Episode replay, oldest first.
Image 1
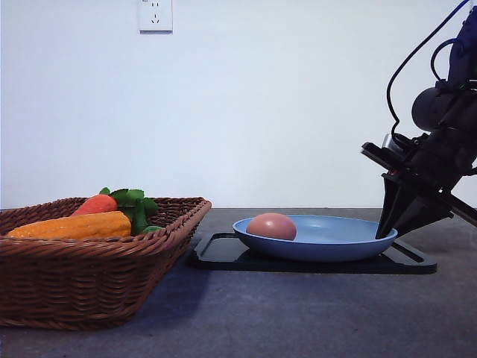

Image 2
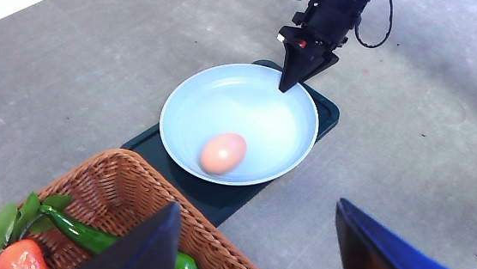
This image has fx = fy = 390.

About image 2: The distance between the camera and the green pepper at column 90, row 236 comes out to 38.3 centimeters.
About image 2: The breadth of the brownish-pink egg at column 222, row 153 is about 6.0 centimeters.
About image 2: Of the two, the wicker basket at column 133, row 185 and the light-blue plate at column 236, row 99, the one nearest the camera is the wicker basket.
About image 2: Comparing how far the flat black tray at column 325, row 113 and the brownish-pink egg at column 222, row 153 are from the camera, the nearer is the brownish-pink egg.
